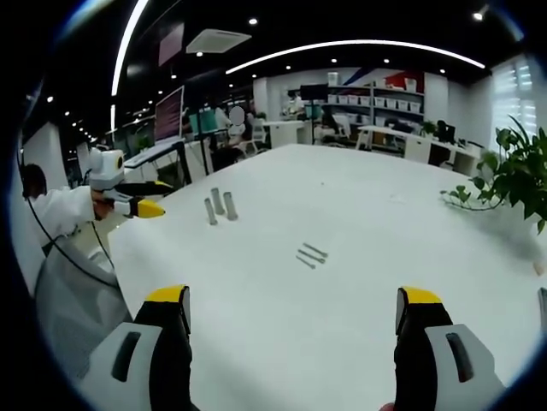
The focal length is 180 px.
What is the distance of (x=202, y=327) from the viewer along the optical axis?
0.613ft

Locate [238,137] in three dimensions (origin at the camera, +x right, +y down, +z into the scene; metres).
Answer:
(-0.664, -1.037, 2.399)

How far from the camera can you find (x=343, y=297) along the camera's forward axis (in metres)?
0.222

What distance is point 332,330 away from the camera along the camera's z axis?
0.182 meters

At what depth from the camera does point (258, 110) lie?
17.760 ft

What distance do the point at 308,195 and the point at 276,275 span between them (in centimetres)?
27.6

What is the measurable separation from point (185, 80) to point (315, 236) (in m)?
2.256

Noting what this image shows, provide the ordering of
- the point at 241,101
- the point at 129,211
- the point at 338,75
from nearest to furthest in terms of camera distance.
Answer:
the point at 129,211 → the point at 338,75 → the point at 241,101

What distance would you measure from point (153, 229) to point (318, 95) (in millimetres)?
3924

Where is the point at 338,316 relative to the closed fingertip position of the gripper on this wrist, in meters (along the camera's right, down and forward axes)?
(0.065, 0.073, 0.072)

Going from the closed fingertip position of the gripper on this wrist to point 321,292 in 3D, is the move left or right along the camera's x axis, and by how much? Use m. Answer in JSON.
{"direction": "right", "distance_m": 0.048}

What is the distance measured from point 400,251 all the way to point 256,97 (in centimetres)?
638.0

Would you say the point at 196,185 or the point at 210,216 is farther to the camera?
the point at 196,185

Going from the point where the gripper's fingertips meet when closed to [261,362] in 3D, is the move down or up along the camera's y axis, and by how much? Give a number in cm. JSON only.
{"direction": "down", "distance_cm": 10.8}

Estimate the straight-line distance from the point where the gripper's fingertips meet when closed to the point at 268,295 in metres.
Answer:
0.127

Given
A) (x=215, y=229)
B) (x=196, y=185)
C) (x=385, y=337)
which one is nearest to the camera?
(x=385, y=337)

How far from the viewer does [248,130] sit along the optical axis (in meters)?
2.540

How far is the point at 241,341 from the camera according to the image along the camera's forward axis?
6.87 inches

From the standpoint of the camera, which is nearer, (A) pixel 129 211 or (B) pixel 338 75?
(A) pixel 129 211

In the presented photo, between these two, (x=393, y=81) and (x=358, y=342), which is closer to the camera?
(x=358, y=342)

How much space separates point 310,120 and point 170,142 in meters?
3.722

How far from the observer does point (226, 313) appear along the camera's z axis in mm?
209

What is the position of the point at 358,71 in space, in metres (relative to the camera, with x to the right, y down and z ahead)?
(2.111, -3.961, 3.774)

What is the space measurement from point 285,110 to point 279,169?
5235 millimetres

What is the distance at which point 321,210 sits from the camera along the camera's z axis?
16.74 inches

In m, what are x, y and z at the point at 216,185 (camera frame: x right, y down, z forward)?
(-0.242, -0.088, 0.614)

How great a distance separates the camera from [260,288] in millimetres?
247
